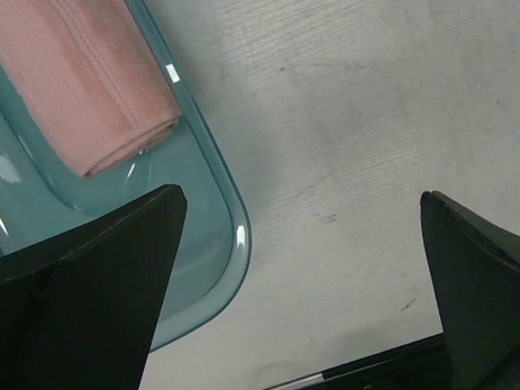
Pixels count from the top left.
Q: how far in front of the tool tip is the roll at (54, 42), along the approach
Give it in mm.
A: Approximately 137 mm.
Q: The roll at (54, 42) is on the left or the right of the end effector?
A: Left.
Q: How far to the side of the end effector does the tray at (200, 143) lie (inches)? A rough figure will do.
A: Left: 3 in.
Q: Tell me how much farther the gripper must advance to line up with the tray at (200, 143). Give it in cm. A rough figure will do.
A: Approximately 12 cm.
